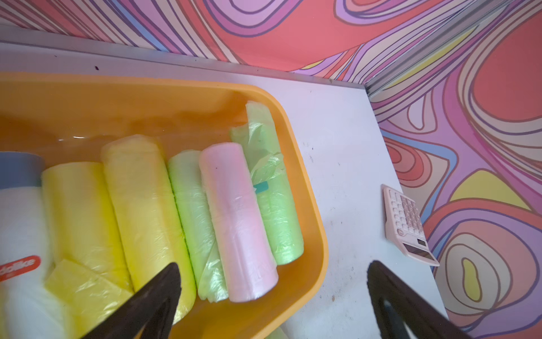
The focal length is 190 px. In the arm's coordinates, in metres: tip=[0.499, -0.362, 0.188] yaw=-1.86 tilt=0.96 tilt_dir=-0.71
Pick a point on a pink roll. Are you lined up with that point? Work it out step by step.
Pink roll: pixel (249, 264)
Spot straight below the gripper: (214, 261)
Offset right in the image ≈ 0.022 m
Offset up in the image ≈ -0.001 m
Image right, in the arm's axes = (cos(yaw), sin(yaw)) = (cos(-1.86), sin(-1.86)) = (-0.285, -0.958)
Image up, in the arm's axes = (-sin(yaw), cos(yaw)) = (0.958, -0.285)
Move = offset right × image right + offset up × image up = 0.022 × (-0.285, -0.958) + (-0.001) × (0.958, -0.285) = (-0.007, -0.021) m
New position = tip + move = (0.499, -0.362) + (-0.007, -0.021) = (0.492, -0.383) m
Length of the move = √((-0.007)² + (-0.021)²) = 0.022 m
Lined up (within 0.02 m)? 0.022 ≥ 0.02, so no
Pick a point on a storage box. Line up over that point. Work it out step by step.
Storage box: pixel (63, 114)
Spot straight below the gripper: (214, 261)
Offset right in the image ≈ -0.146 m
Offset up in the image ≈ 0.117 m
Image right, in the arm's axes = (cos(yaw), sin(yaw)) = (cos(-1.86), sin(-1.86)) = (-0.285, -0.958)
Image up, in the arm's axes = (-sin(yaw), cos(yaw)) = (0.958, -0.285)
Move = offset right × image right + offset up × image up = -0.146 × (-0.285, -0.958) + 0.117 × (0.958, -0.285) = (0.154, 0.107) m
New position = tip + move = (0.499, -0.362) + (0.154, 0.107) = (0.653, -0.255) m
Length of the move = √(0.154² + 0.107²) = 0.188 m
Lined up before moving (within 0.02 m)? 0.188 ≥ 0.02, so no
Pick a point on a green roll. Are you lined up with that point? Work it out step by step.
Green roll: pixel (257, 137)
Spot straight below the gripper: (214, 261)
Offset right in the image ≈ 0.024 m
Offset up in the image ≈ 0.117 m
Image right, in the arm's axes = (cos(yaw), sin(yaw)) = (cos(-1.86), sin(-1.86)) = (-0.285, -0.958)
Image up, in the arm's axes = (-sin(yaw), cos(yaw)) = (0.958, -0.285)
Move = offset right × image right + offset up × image up = 0.024 × (-0.285, -0.958) + 0.117 × (0.958, -0.285) = (0.105, -0.056) m
New position = tip + move = (0.499, -0.362) + (0.105, -0.056) = (0.604, -0.418) m
Length of the move = √(0.105² + (-0.056)²) = 0.119 m
Lined up (within 0.02 m)? 0.119 ≥ 0.02, so no
